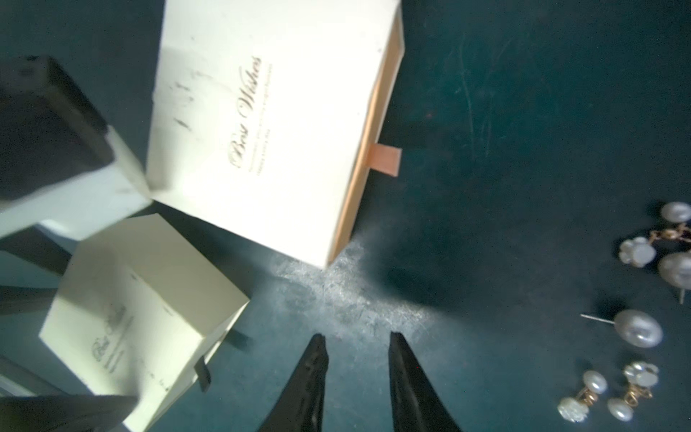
* **offset to the pearl earring at 572,407, gripper frame:** Right by 10.9 centimeters / down by 4.3 centimeters / forward by 0.4 centimeters
* **approach-axis distance from fingertips to the box at 145,311:** 2.2 centimeters
* **the box at 145,311 horizontal side vs hand:** Left
